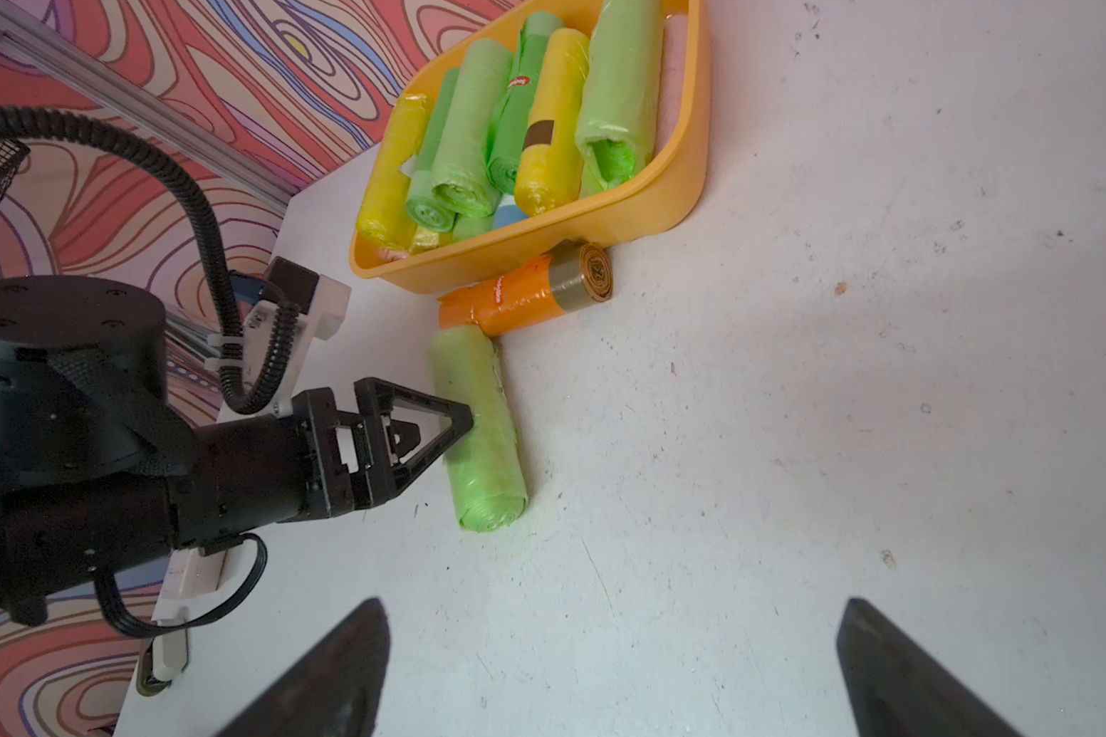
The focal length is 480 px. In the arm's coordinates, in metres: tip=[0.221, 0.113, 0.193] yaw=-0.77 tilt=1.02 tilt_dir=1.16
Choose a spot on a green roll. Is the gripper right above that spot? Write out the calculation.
Green roll: pixel (481, 458)
Where the gripper would land: (798, 619)
Offset right in the picture ~ -0.186 m
Offset up in the picture ~ 0.088 m
Picture right, in the arm's axes = (cos(yaw), sin(yaw)) = (cos(-0.77), sin(-0.77)) = (0.718, -0.696)
Picture up, in the arm's axes = (-sin(yaw), cos(yaw)) = (0.696, 0.718)
Move = offset right * picture right + offset up * picture up = -0.186 * (0.718, -0.696) + 0.088 * (0.696, 0.718) = (-0.072, 0.193) m
Target = tip + move = (0.221, 0.113) + (-0.072, 0.193) = (0.149, 0.306) m
Length of the move = sqrt((-0.072)**2 + 0.193**2) = 0.206 m
Lined up (within 0.02 m)? 0.206 >= 0.02, so no
